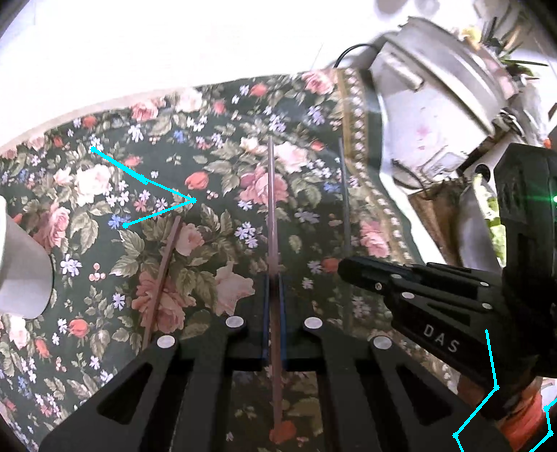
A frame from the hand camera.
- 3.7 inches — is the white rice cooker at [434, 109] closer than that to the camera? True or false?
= false
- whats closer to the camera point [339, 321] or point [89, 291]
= point [89, 291]
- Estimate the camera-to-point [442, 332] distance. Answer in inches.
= 2.6
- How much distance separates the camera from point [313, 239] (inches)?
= 9.2
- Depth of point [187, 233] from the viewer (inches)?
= 7.9
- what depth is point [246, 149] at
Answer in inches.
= 10.8
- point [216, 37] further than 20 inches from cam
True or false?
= false
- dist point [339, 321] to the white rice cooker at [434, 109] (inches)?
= 11.7
